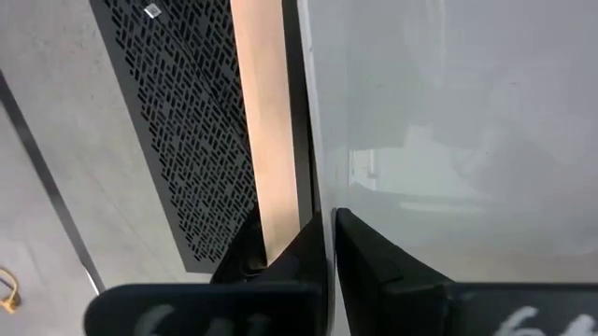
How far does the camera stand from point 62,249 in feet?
5.323

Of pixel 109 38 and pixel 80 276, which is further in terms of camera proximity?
pixel 80 276

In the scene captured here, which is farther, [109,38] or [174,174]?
[174,174]

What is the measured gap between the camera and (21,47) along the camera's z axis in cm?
110.0

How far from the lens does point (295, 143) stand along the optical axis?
0.134 meters

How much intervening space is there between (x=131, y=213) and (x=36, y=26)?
0.793 meters

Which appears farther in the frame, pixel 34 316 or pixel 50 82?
pixel 34 316

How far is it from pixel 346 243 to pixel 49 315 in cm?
267.6

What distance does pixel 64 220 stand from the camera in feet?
4.956

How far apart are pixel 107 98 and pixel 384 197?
1.290m

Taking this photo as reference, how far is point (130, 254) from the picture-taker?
5.038 ft

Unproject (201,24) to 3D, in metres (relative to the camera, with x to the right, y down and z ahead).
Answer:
(-0.130, -0.190, 0.389)

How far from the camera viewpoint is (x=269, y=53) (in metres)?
0.120

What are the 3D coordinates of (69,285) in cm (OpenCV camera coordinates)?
(-137.0, 67.3, 176.6)

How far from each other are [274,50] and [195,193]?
1.458 ft

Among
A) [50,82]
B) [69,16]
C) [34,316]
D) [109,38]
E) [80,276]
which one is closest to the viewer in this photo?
[109,38]

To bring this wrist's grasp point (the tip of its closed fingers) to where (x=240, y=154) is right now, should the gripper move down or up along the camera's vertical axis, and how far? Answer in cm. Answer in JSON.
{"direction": "up", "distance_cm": 4.5}

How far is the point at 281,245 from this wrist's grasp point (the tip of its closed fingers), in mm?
60

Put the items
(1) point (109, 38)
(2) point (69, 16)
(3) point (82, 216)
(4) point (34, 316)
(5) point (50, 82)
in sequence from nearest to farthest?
1. (1) point (109, 38)
2. (2) point (69, 16)
3. (5) point (50, 82)
4. (3) point (82, 216)
5. (4) point (34, 316)

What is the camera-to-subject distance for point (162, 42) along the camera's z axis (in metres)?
0.410

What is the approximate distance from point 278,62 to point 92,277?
205.4cm

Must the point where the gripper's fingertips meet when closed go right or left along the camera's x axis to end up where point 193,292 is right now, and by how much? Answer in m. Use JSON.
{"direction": "left", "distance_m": 0.023}

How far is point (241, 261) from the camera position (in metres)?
0.169

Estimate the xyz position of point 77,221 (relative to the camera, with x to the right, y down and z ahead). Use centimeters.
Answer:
(-112.2, 25.2, 149.5)

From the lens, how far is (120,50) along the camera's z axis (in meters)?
0.427

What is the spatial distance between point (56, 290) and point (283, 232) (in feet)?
7.640

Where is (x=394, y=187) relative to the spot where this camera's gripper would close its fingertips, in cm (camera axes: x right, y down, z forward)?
(3.2, -1.2, 2.8)
